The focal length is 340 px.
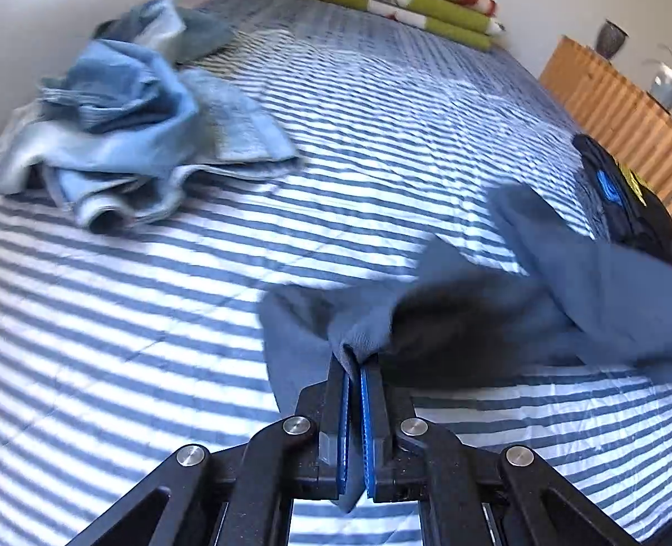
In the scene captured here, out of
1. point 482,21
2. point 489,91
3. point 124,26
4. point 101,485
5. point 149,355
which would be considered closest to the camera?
point 101,485

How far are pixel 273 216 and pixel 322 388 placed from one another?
0.672 feet

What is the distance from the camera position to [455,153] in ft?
1.361

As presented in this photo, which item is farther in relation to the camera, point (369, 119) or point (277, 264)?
point (369, 119)

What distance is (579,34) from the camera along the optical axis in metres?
1.190

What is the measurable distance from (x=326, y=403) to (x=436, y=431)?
2.9 cm

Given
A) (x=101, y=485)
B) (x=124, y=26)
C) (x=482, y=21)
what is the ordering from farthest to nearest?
(x=482, y=21)
(x=124, y=26)
(x=101, y=485)

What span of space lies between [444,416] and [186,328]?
0.184 meters

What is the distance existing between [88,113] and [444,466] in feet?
1.091

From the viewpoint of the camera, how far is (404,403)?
8.5 centimetres

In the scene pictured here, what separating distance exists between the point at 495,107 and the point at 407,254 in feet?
1.748

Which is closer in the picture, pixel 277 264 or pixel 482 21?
pixel 277 264

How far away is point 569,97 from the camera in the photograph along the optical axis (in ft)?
3.284

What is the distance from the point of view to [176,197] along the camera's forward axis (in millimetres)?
245

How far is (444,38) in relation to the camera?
107.8 centimetres

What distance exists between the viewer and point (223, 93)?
12.30 inches

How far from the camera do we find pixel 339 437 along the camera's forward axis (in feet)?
0.236

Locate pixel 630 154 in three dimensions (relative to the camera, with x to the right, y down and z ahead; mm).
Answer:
(900, -361, 705)

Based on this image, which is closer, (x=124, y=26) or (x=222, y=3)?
(x=124, y=26)

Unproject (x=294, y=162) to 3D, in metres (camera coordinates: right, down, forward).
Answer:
(-0.042, -0.109, 0.322)

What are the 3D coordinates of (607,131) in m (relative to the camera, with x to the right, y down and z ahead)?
(0.913, -0.477, 0.803)

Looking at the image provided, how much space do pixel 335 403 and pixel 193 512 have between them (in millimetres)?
46

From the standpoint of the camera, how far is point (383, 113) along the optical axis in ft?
1.401
